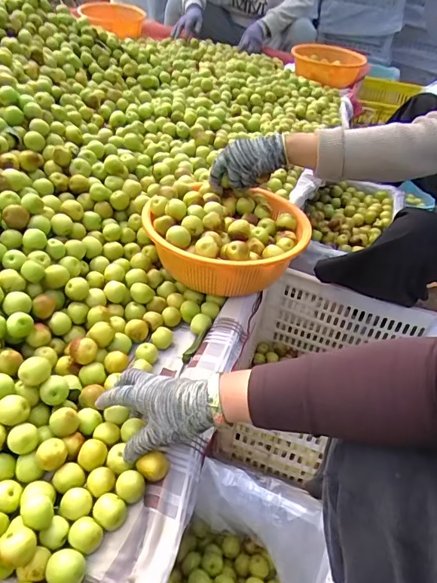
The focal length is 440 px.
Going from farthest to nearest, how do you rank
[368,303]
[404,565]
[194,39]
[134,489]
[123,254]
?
1. [194,39]
2. [368,303]
3. [123,254]
4. [134,489]
5. [404,565]

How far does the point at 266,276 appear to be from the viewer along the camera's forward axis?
0.640 metres

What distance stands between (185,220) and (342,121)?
3.179ft

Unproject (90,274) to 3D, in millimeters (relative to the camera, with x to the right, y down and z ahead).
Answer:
(-201, -27, 689)

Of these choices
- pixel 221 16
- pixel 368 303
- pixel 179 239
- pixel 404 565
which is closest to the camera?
pixel 404 565

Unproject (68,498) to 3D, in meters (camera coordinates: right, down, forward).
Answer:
(-0.157, 0.218, 0.460)

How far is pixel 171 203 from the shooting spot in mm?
665

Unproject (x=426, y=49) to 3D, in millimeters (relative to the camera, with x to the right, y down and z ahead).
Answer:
(1151, -1338, 2418)

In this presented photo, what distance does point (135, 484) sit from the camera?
1.553 ft

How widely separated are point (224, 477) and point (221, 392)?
10.23 inches

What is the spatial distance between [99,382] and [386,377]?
369 mm

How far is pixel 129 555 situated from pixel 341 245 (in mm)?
855

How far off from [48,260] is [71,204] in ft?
0.425

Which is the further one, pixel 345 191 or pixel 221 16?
pixel 221 16

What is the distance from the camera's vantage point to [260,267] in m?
0.619

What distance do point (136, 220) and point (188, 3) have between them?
1874mm

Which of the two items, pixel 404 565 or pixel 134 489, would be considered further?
pixel 134 489

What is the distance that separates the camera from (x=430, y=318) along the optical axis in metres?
0.869

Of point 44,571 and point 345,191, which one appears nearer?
point 44,571

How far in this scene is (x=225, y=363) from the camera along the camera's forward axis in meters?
0.603

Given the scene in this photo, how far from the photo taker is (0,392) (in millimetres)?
504

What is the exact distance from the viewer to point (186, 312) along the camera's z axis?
682mm

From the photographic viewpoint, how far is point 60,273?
63.5 cm
